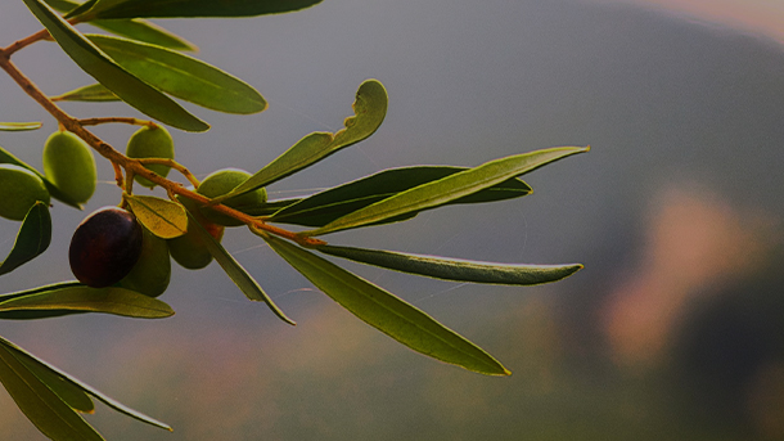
In the real world, how wide is the dark purple olive seen at (106, 247)?
1.3 centimeters
Estimate the physical length of the curved leaf seen at (387, 311) from the picture.
A) 13.0 centimeters
B) 5.5 centimeters
C) 8.4 centimeters
B
Not the length, the width: how wide is the green olive seen at (70, 166)?
1.1 centimeters
What's the overall length of the green olive seen at (70, 166)?
A) 4.4 centimeters
B) 1.7 centimeters
C) 2.7 centimeters
D) 7.1 centimeters
B
What depth would a depth sensor at the camera report for the green olive seen at (70, 166)?
A) 23.9 centimeters
B) 13.0 centimeters
A
